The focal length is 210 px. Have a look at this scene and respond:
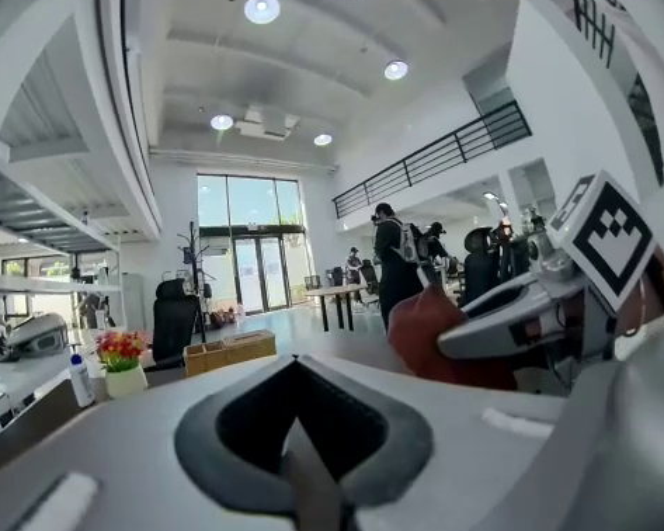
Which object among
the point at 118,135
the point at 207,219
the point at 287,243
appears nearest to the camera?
the point at 118,135

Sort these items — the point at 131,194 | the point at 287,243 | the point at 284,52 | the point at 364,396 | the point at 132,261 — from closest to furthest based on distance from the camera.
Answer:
the point at 364,396 → the point at 131,194 → the point at 284,52 → the point at 132,261 → the point at 287,243

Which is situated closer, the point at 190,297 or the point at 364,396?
the point at 364,396

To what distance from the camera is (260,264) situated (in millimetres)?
5903

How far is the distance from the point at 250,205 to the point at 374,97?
4607 millimetres

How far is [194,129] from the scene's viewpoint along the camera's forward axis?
4178mm

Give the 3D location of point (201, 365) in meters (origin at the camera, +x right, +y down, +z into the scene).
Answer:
(-0.394, 0.329, 0.552)

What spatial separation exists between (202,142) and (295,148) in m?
2.868

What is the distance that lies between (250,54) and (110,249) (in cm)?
424.1

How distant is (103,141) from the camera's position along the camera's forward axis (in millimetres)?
928

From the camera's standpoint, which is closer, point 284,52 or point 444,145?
point 284,52

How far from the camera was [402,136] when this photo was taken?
4.689 m

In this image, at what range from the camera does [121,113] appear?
3.220 ft

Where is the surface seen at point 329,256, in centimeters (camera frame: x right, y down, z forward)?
(-8.1, -28.5, 664.9)

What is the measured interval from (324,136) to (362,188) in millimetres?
1902

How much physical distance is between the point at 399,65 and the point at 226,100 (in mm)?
3946

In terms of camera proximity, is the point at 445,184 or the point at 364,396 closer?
the point at 364,396

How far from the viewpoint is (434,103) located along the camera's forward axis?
3.841 metres

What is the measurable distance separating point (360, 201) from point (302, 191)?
1861 mm

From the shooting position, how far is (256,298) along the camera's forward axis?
571.7 centimetres

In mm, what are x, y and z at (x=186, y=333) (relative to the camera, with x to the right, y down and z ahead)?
(-1060, 539, 1304)

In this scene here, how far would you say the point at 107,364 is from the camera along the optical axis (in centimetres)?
35.6

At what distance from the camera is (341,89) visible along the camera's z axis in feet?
13.465
